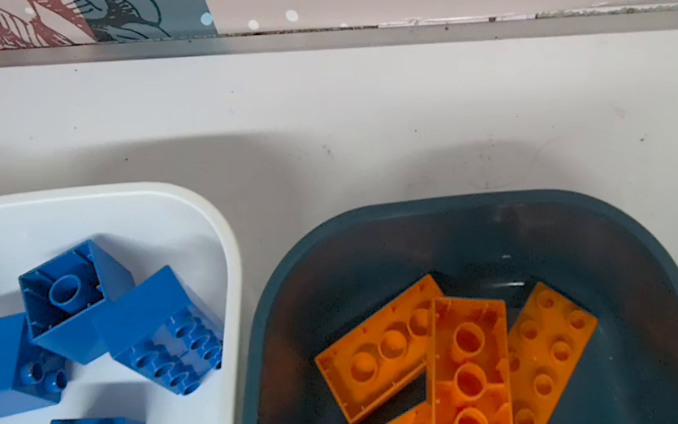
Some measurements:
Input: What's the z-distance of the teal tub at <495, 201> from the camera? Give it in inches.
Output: Approx. 8.6in
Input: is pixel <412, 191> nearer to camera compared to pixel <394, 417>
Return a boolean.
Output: False
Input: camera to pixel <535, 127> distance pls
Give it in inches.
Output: Approx. 11.9in
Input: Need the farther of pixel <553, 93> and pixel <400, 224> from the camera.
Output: Pixel <553, 93>
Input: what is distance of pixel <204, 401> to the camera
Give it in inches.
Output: Approx. 10.7in
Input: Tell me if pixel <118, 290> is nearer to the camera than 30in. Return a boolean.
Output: True
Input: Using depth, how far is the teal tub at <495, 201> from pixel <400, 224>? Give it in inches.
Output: Approx. 1.6in
